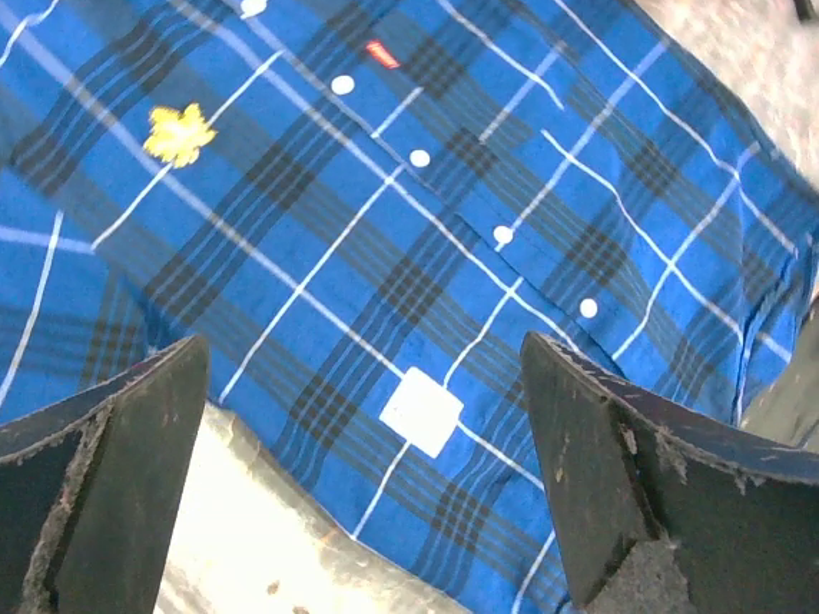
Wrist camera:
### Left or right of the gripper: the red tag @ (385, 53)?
right

